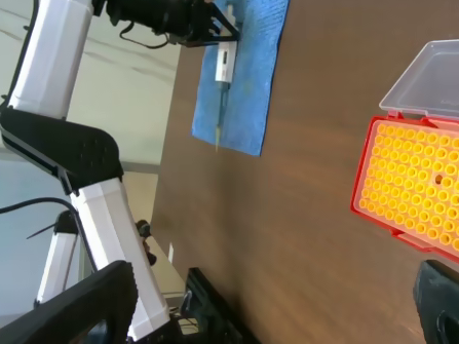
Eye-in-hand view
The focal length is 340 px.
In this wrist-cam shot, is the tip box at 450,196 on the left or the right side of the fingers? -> Right
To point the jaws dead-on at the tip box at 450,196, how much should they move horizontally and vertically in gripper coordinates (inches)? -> Right by 4.5 in; down by 2.1 in
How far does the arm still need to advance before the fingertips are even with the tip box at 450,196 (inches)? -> 4.5 in
